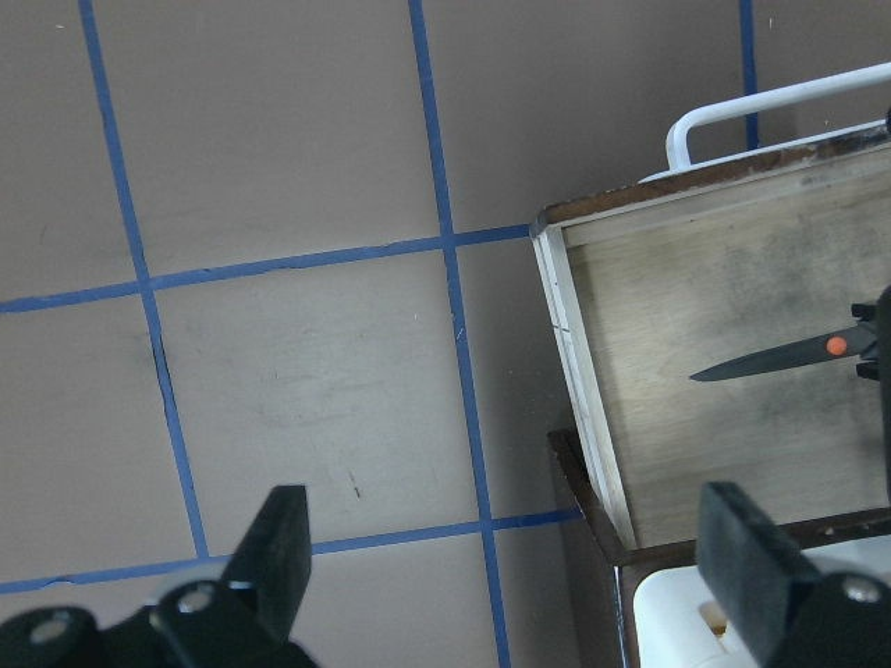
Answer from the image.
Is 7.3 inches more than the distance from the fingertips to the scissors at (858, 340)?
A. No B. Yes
A.
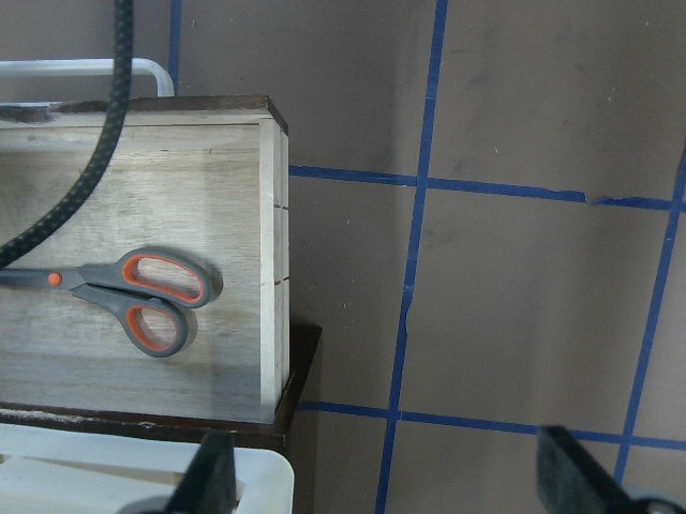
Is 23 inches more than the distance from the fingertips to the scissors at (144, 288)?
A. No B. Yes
B.
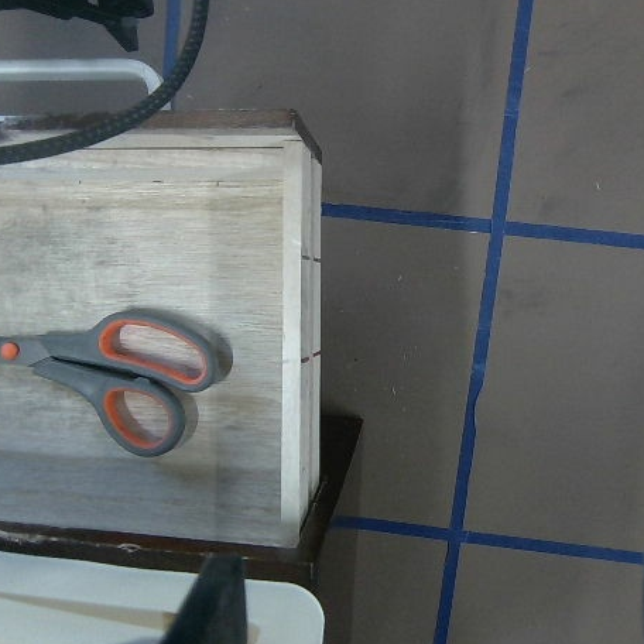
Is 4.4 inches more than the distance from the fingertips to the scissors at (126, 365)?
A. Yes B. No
B.
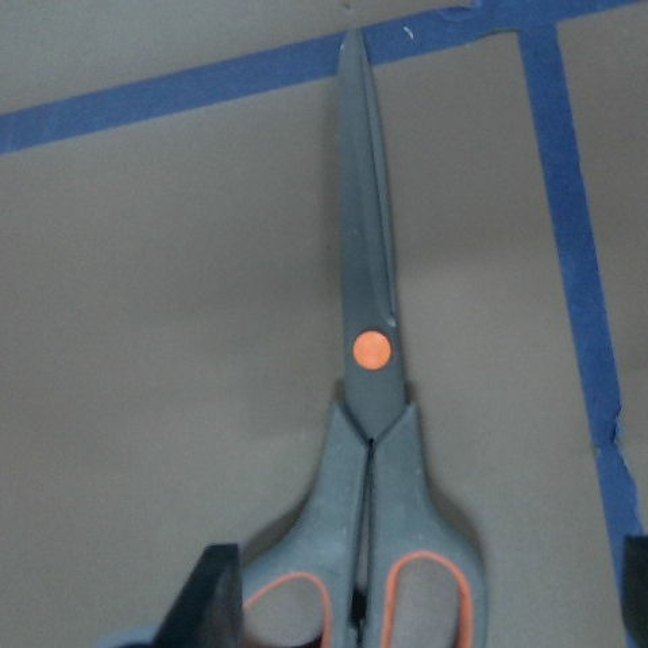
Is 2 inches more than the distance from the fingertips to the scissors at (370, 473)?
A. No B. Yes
B.
